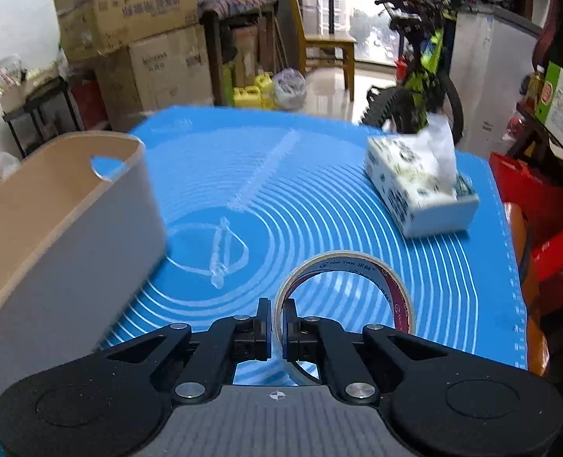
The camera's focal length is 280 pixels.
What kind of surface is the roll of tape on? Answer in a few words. A blue patterned tabletop or covering
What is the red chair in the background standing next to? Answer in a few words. The chair is yellowish-brown, not red.
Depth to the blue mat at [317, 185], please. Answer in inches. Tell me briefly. About 14.1 inches.
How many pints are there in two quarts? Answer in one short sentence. There are four pints in two quarts.
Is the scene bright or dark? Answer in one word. Bright
